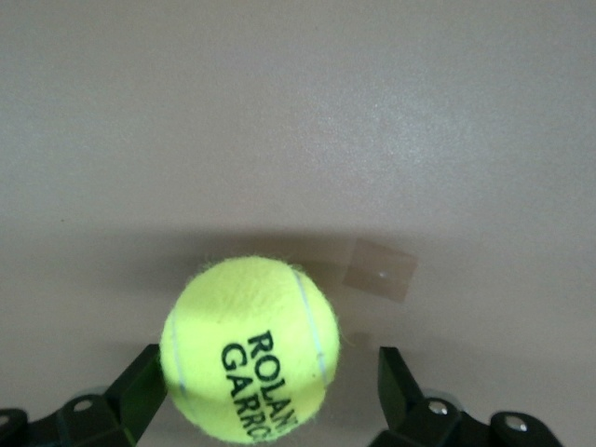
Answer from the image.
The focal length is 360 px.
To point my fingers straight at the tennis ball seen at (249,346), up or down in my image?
Up
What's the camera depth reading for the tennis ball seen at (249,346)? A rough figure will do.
About 0.11 m
